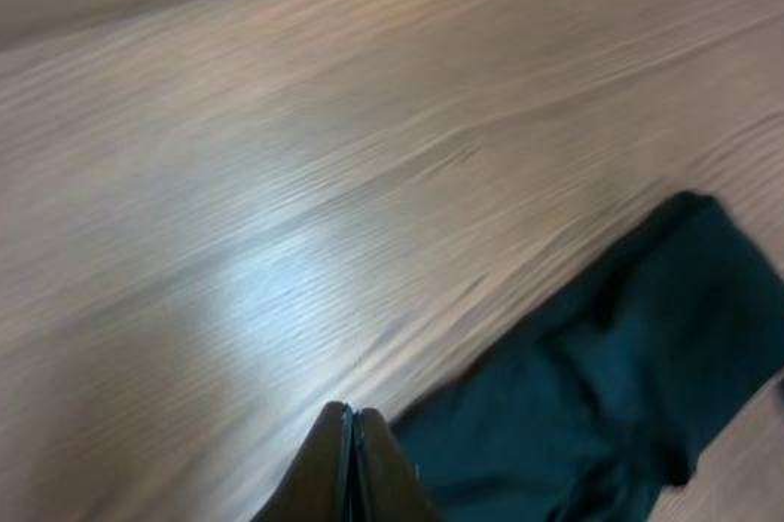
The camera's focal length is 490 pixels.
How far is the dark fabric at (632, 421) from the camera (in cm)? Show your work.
Real span ≈ 15.5 cm
Opposite edges: (539, 308), (683, 484)
Apparent span = √((683 - 539)² + (484 - 308)²) = 227 px
Distance = focal length × real span / apparent span = 490 × 15.5 / 227 = 33.5 cm
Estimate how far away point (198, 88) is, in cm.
31.1
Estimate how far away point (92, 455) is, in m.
0.265
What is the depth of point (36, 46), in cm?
28.8
